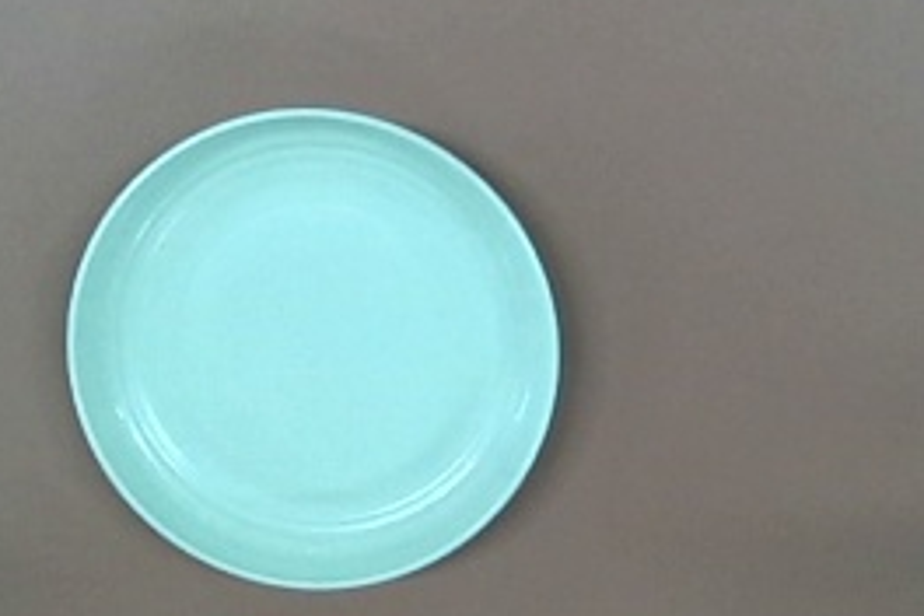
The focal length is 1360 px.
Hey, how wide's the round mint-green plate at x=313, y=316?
19.9 cm
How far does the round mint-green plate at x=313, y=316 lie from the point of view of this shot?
It's about 56.0 cm away.
